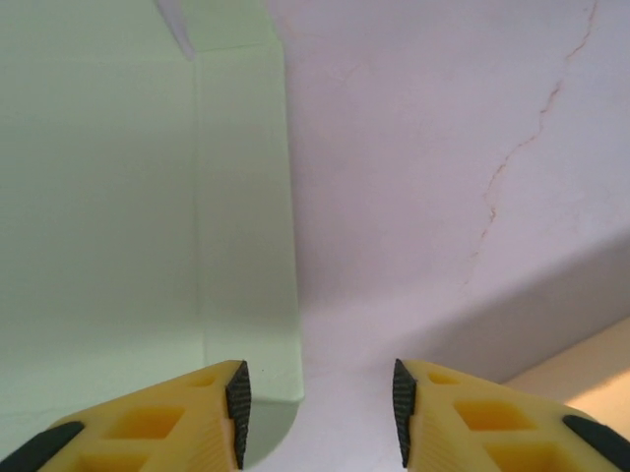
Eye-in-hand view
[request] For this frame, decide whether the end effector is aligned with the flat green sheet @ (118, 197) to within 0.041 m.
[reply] No.
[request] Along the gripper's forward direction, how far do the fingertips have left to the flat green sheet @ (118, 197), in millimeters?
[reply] Approximately 80 mm.
